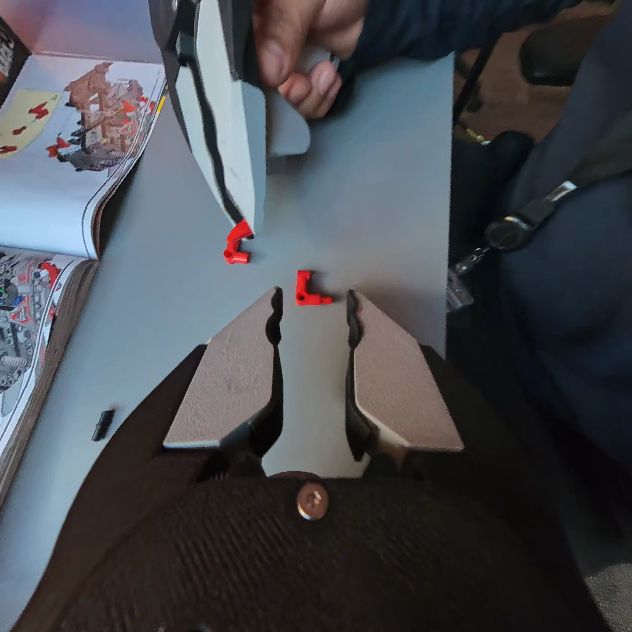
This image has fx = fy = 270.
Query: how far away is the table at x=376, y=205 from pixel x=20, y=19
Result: 382 mm or so.
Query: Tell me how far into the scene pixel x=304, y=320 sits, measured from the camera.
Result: It's 172 mm away.
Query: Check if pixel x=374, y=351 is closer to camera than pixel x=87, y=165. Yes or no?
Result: Yes.
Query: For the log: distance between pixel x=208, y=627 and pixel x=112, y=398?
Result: They're about 162 mm apart.
